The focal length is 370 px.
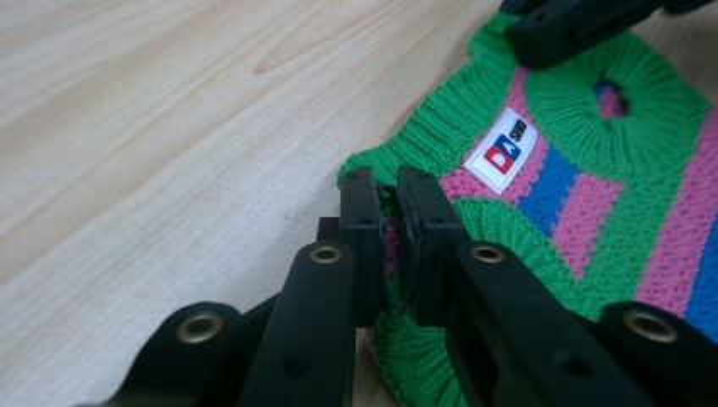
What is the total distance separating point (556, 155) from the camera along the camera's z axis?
0.119 meters

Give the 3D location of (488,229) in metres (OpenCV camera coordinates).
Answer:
(0.035, 0.007, 0.101)

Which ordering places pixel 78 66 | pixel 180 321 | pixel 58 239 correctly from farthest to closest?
pixel 78 66 → pixel 58 239 → pixel 180 321

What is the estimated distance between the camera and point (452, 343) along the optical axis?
7.4 cm

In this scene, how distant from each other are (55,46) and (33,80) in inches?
0.64

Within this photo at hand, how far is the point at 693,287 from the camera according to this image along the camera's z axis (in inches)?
3.89

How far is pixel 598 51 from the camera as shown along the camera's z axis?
0.467 ft

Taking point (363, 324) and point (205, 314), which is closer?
point (205, 314)

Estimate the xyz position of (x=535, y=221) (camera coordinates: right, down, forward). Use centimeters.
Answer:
(5.0, 0.5, 10.5)

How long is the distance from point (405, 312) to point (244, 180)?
0.214ft

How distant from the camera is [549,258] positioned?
0.327 feet

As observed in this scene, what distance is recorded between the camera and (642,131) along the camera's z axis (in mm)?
126

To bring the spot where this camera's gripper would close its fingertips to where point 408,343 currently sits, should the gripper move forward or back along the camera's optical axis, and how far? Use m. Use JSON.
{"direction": "back", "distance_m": 0.025}

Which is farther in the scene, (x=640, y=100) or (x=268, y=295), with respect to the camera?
(x=640, y=100)

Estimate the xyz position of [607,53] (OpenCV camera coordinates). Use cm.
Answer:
(9.7, -5.9, 14.3)

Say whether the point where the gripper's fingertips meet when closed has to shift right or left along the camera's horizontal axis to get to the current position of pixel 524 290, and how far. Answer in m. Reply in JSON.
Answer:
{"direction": "right", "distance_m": 0.018}

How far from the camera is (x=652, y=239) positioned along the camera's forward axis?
10.4cm

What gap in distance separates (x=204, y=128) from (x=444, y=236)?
0.091 metres

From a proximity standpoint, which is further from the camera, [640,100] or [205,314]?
[640,100]

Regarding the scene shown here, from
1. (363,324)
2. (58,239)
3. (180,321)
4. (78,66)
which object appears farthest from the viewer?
(78,66)

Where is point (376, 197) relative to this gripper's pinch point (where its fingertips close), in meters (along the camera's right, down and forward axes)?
(-0.006, -0.003, -0.022)

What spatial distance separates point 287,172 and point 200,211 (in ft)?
0.095

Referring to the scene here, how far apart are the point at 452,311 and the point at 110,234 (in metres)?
0.096

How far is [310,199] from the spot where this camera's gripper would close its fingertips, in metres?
0.026

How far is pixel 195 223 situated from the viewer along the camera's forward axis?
11.0 cm

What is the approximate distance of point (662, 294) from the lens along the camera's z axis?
0.321 feet

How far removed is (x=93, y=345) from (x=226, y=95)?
86 mm
